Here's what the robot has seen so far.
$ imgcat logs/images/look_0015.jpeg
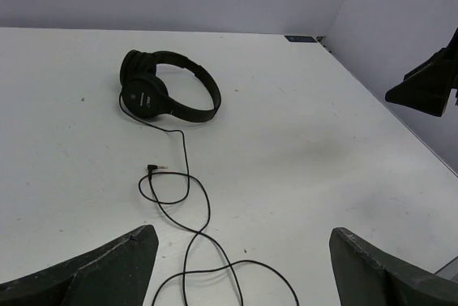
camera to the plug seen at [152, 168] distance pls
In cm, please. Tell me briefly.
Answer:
Around 46.0 cm.
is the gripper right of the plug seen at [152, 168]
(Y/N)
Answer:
Y
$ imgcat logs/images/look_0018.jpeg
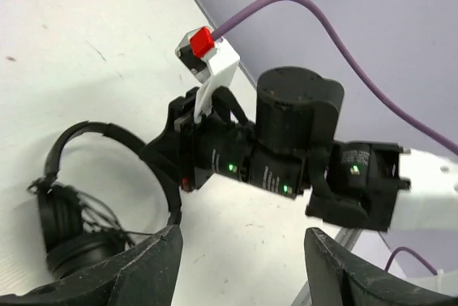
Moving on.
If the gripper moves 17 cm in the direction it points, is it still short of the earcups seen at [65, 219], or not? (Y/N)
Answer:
N
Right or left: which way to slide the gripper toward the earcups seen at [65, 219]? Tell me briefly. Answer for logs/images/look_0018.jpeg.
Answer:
Left.
